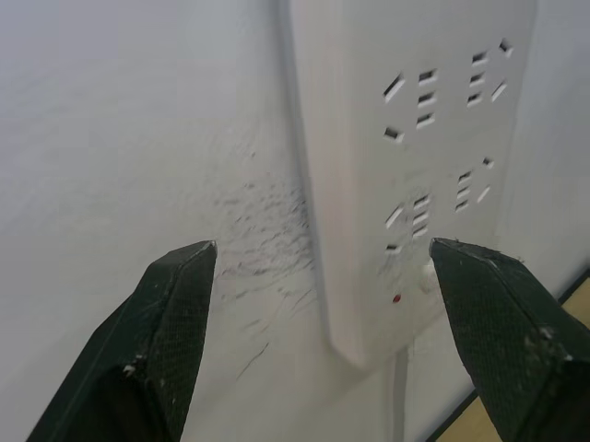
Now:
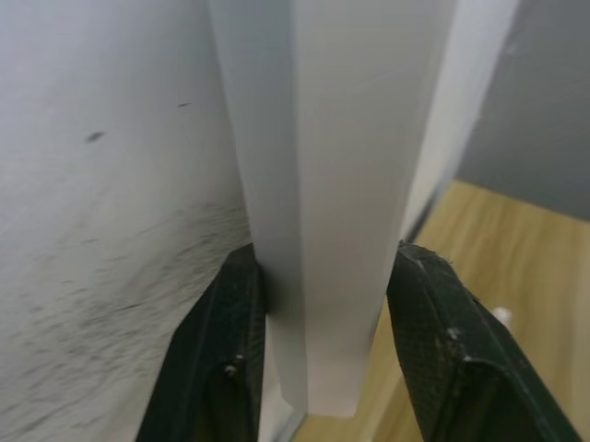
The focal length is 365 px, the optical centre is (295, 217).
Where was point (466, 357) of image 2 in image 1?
on the gripper
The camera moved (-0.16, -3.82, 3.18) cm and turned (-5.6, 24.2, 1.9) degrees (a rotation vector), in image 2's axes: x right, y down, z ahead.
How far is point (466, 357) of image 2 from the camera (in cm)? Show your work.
Match in image 1: it moves with the camera, so can't triangulate
Depth ≈ 5.8 cm
